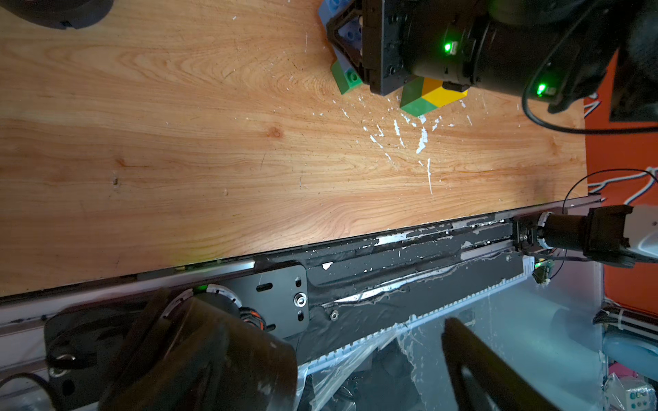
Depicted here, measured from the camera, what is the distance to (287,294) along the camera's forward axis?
0.239 m

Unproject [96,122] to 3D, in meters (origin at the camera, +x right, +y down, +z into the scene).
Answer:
(-0.186, -0.056, 0.181)

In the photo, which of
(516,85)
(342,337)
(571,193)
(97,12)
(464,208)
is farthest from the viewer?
(571,193)

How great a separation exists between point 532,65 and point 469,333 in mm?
158

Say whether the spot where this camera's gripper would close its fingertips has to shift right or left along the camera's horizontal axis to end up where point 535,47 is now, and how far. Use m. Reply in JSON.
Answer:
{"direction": "right", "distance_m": 0.123}

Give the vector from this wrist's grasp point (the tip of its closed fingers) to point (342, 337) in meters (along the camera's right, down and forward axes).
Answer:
(0.012, 0.103, 0.177)

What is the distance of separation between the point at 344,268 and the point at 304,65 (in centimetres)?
22.1

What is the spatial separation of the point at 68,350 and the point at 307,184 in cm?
22.3

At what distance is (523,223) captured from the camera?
42.6 centimetres

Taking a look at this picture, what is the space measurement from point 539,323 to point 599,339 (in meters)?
0.310

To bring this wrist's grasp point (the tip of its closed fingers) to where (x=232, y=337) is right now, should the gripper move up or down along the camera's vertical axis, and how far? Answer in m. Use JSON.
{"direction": "down", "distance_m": 0.031}

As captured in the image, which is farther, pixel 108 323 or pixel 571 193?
pixel 571 193

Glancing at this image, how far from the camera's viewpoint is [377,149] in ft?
0.967

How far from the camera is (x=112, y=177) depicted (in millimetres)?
185

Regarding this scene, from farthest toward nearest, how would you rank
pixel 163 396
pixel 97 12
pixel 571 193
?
pixel 571 193 > pixel 97 12 > pixel 163 396

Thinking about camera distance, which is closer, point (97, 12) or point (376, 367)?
point (97, 12)

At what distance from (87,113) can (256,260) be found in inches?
6.90

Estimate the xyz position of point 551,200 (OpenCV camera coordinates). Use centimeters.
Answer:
(45.8, 0.4, 48.2)

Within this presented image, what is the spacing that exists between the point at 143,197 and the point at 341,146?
196 mm

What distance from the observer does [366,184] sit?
11.32 inches

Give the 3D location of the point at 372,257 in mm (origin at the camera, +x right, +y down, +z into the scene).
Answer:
(51, 69, 294)

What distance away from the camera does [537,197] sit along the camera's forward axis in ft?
1.503

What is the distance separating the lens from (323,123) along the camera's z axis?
0.263m

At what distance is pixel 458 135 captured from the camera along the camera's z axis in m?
0.359

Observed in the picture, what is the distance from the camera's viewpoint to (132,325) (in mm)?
183

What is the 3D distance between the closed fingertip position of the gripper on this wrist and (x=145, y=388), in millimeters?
61

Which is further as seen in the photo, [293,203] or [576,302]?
[576,302]
